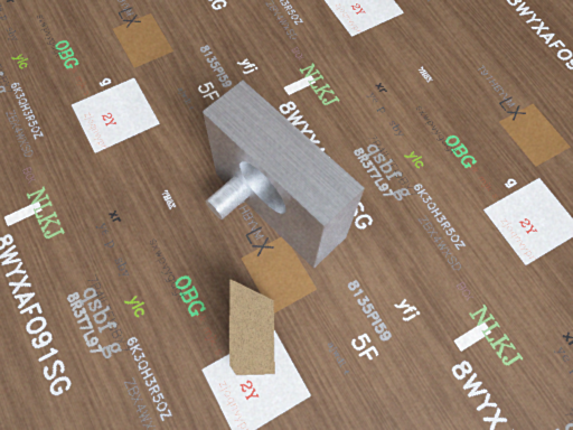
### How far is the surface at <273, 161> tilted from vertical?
Roughly 90 degrees.

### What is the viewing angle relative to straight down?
Roughly 22 degrees.

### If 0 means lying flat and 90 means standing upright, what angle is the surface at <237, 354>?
Roughly 66 degrees.

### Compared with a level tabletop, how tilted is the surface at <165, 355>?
Roughly 0 degrees.

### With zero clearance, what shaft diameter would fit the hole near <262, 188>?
Roughly 4 cm.

